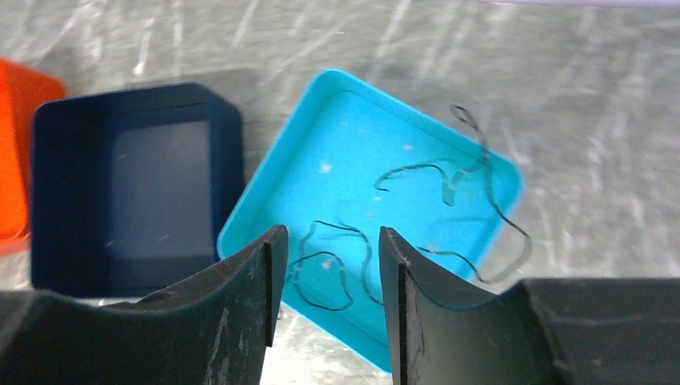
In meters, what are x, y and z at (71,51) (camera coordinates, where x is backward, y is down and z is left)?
(-0.388, -0.157, 0.310)

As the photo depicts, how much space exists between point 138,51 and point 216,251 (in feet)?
0.819

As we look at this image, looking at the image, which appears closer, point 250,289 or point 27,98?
point 250,289

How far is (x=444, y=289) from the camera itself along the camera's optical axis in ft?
0.256

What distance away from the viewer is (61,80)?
38.7 cm

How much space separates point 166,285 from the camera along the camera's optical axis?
13.54 inches

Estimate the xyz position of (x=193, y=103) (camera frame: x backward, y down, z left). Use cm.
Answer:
(-34.3, -8.7, 15.1)

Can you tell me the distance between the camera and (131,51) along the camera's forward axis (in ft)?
1.232

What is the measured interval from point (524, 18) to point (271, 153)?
0.256 m

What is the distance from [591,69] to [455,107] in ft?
0.390

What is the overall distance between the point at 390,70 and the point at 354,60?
3.7 cm

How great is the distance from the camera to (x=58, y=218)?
33.6 cm

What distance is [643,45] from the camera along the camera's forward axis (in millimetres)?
293

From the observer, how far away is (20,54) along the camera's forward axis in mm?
400

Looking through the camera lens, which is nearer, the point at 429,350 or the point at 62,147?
the point at 429,350

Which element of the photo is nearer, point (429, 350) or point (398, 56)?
point (429, 350)

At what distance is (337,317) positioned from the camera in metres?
0.309

